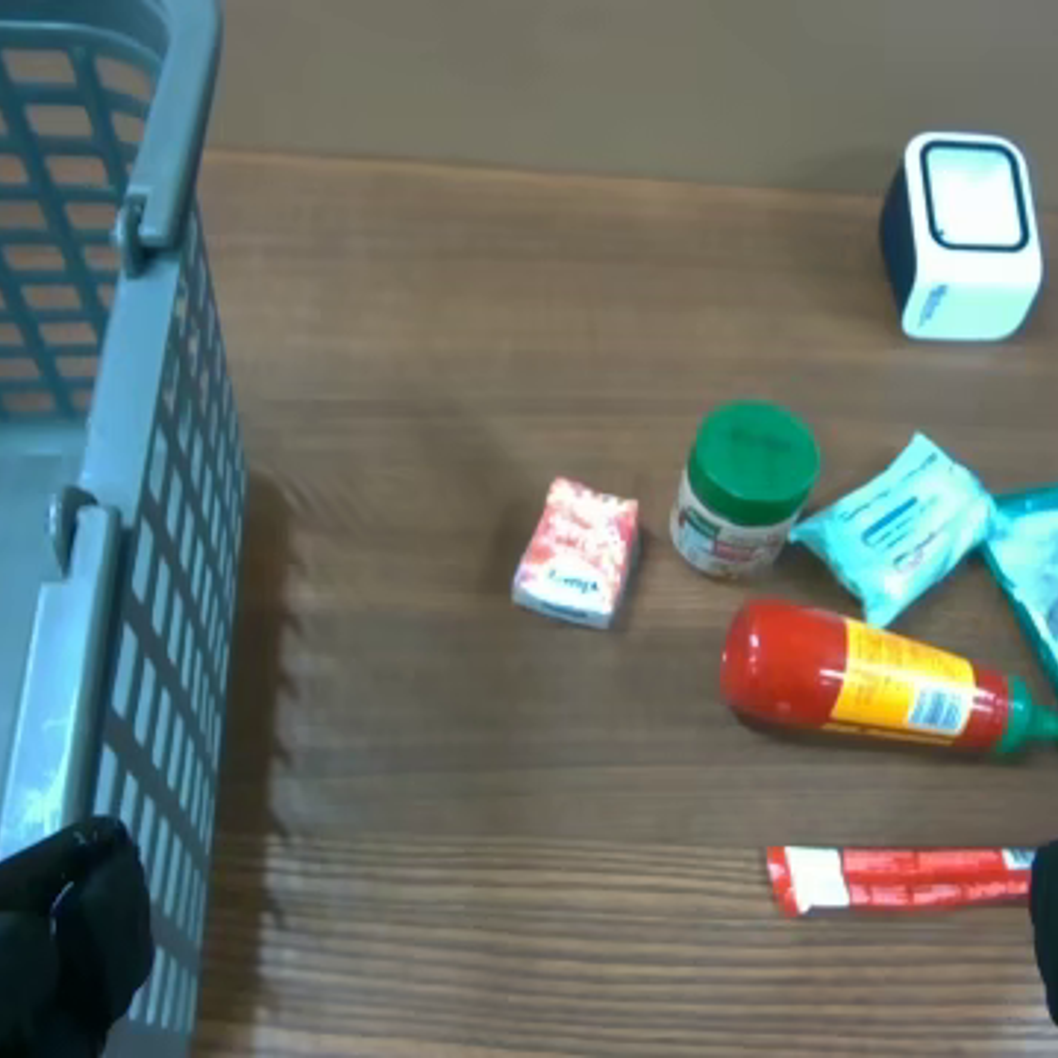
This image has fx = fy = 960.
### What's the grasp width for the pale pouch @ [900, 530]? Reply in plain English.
Somewhere near 67 millimeters.

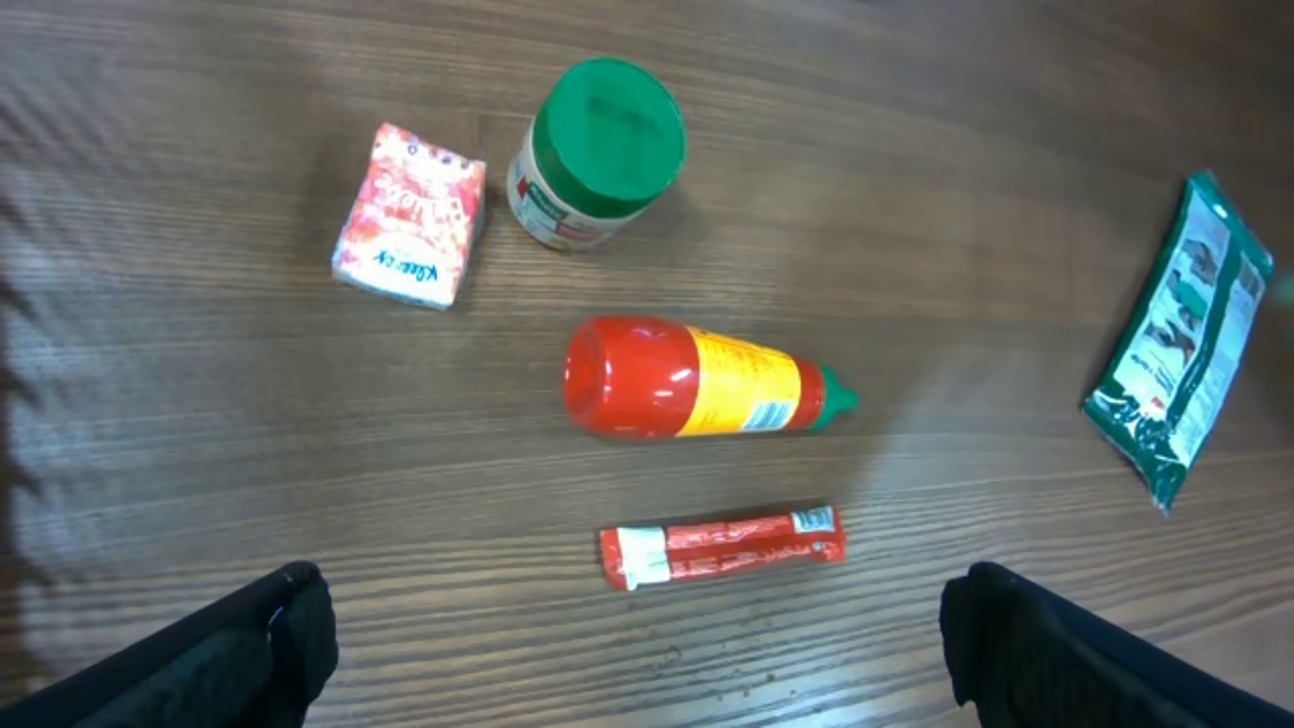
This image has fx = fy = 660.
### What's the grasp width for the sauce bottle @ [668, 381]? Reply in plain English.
Somewhere near 51 millimeters.

